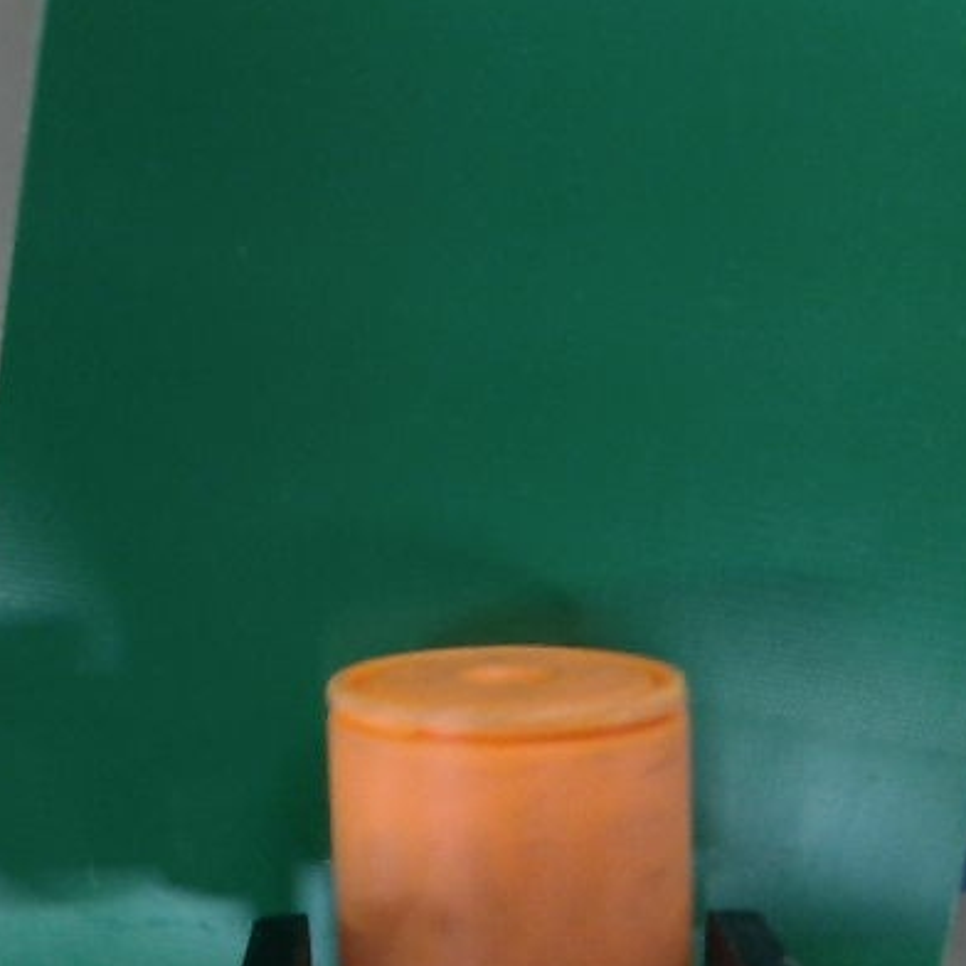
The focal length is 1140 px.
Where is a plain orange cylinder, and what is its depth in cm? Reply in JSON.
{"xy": [511, 782], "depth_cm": 13.2}
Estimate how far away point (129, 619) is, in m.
0.160
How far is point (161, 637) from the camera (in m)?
0.161
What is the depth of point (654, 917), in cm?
13.9
